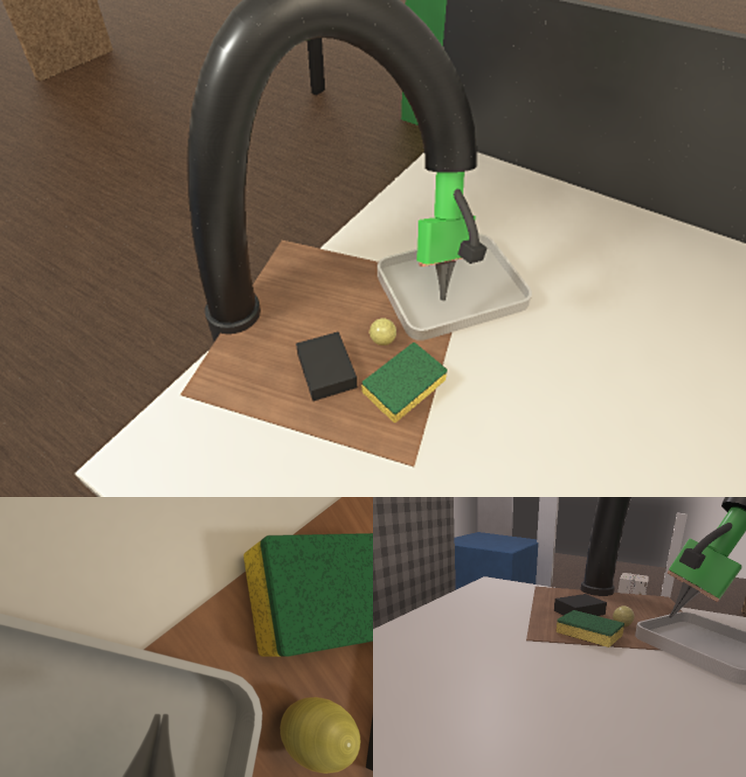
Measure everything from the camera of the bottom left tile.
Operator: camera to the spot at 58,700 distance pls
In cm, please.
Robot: 13.6 cm.
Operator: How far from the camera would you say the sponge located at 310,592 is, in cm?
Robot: 15.6 cm.
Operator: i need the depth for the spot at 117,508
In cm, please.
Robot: 15.7 cm.
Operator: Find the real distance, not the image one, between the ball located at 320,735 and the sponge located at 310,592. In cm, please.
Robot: 8.1 cm.
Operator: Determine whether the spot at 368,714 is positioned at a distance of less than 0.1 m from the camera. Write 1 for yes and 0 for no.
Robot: 0
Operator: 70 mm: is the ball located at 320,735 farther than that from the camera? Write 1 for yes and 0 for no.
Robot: 1
